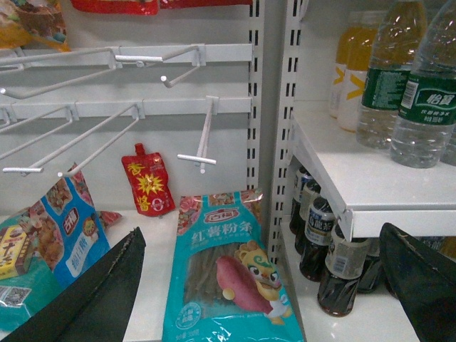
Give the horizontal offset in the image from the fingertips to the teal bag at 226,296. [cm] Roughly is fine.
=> left: 2 cm
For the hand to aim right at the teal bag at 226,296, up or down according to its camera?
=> down
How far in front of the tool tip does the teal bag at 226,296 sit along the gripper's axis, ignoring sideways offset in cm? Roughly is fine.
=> 21 cm
